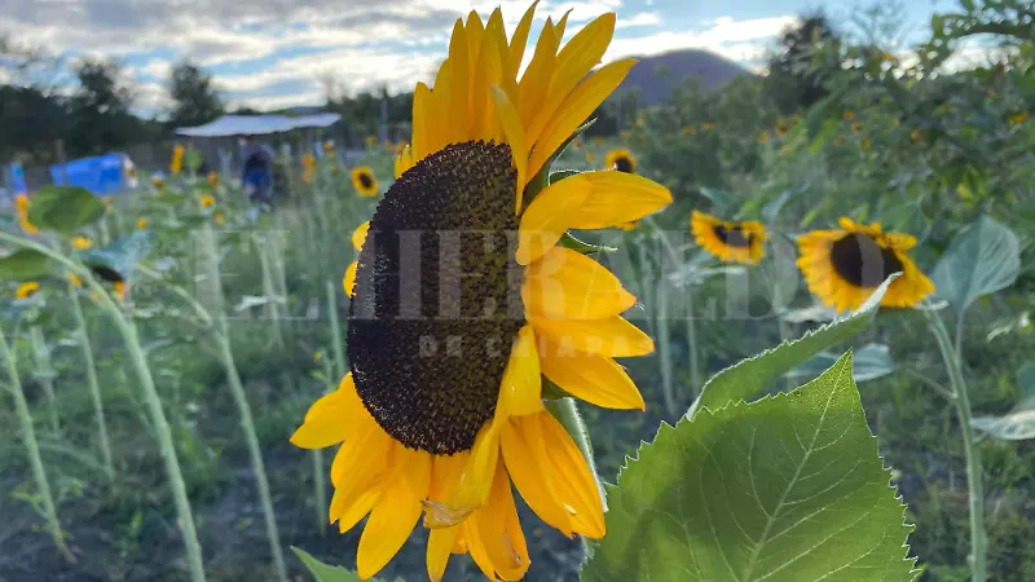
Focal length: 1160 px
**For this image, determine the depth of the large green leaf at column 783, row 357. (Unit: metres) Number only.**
0.760

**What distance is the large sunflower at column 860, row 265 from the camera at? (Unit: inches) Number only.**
60.4

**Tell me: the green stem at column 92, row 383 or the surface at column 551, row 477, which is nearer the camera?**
surface at column 551, row 477

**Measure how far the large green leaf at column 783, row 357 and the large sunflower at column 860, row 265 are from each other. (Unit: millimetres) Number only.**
825

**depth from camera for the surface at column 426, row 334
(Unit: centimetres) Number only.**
83.0

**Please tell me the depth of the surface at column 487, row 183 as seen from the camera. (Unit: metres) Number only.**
0.826

